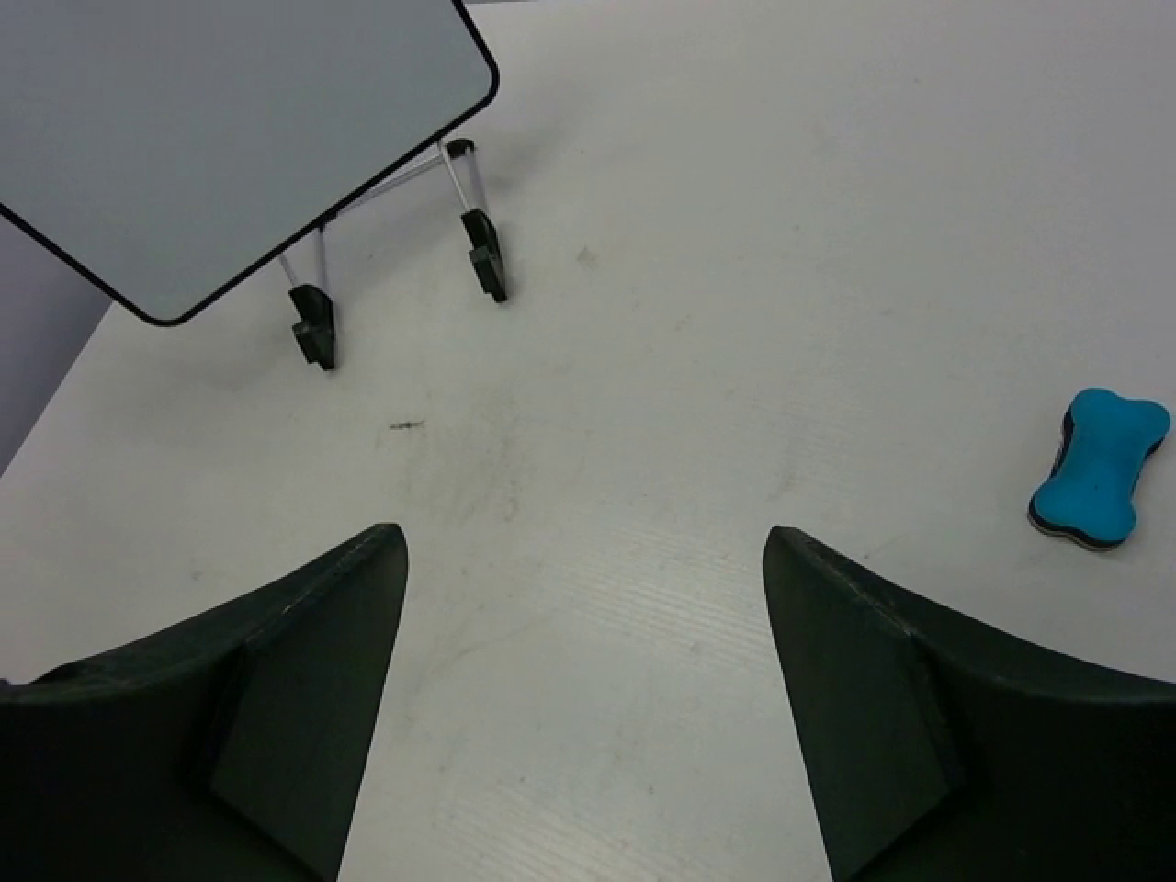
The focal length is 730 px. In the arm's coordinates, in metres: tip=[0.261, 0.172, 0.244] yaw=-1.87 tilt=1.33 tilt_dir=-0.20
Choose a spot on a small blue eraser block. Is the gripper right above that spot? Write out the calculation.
Small blue eraser block: at (1099, 469)
Spot straight below the gripper: (761, 673)
Error right in the image ≈ 0.159 m
Error up in the image ≈ 0.077 m
Image right, in the arm's axes = (cos(yaw), sin(yaw)) = (cos(-1.87), sin(-1.87)) = (-0.295, -0.956)
Image up, in the arm's axes = (-sin(yaw), cos(yaw)) = (0.956, -0.295)
Move = error right × image right + error up × image up = 0.159 × (-0.295, -0.956) + 0.077 × (0.956, -0.295) = (0.027, -0.175) m
New position = tip + move = (0.261, 0.172) + (0.027, -0.175) = (0.288, -0.003) m
Distance to move = √(0.027² + (-0.175)²) = 0.177 m
Lined up (within 0.02 m)? 0.177 ≥ 0.02, so no
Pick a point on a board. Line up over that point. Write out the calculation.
Board: at (221, 127)
Spot straight below the gripper: (761, 673)
Error right in the image ≈ -0.268 m
Error up in the image ≈ 0.310 m
Image right, in the arm's axes = (cos(yaw), sin(yaw)) = (cos(-1.87), sin(-1.87)) = (-0.295, -0.956)
Image up, in the arm's axes = (-sin(yaw), cos(yaw)) = (0.956, -0.295)
Move = error right × image right + error up × image up = -0.268 × (-0.295, -0.956) + 0.310 × (0.956, -0.295) = (0.375, 0.165) m
New position = tip + move = (0.261, 0.172) + (0.375, 0.165) = (0.636, 0.337) m
Distance to move = √(0.375² + 0.165²) = 0.410 m
Already lined up (within 0.02 m)? 0.410 ≥ 0.02, so no
